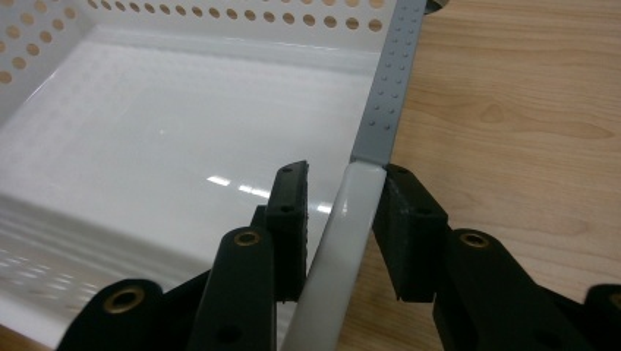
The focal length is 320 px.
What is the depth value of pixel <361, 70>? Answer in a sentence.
In camera coordinates, pixel <361, 70> has a depth of 216 millimeters.
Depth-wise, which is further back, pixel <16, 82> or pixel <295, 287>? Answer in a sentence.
Looking at pixel <16, 82> and pixel <295, 287>, the one further back is pixel <16, 82>.
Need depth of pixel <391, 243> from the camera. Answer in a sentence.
The range from the camera to pixel <391, 243> is 85 millimeters.
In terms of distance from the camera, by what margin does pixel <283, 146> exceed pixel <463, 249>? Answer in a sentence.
Measured from the camera, pixel <283, 146> sits behind pixel <463, 249> by 128 millimeters.
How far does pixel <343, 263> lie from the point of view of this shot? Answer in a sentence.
The camera sees pixel <343, 263> at a depth of 80 millimeters.
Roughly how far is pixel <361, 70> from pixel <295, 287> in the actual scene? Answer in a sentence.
The distance of pixel <361, 70> from pixel <295, 287> is about 173 millimeters.
